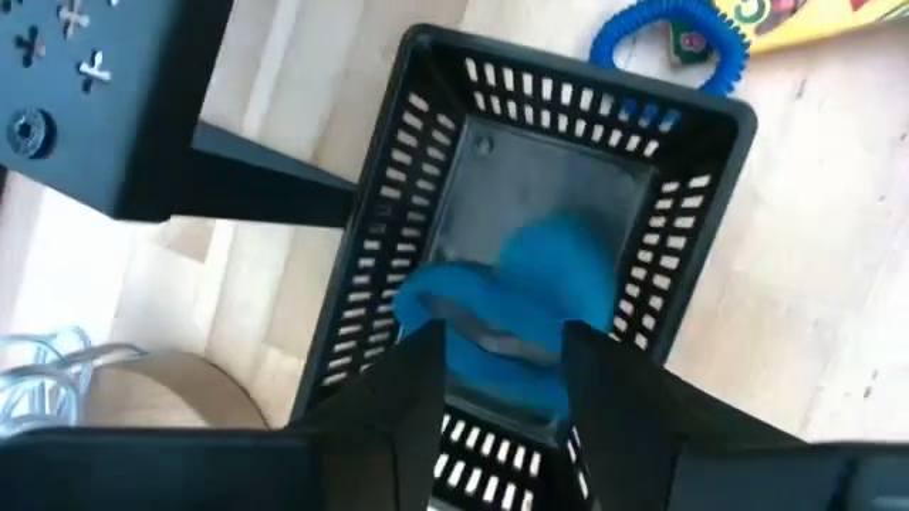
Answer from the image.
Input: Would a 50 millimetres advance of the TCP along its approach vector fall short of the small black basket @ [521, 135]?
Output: yes
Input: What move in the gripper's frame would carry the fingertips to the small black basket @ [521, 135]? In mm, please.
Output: It's 17 millimetres right, 38 millimetres up and 108 millimetres forward in the gripper's frame.
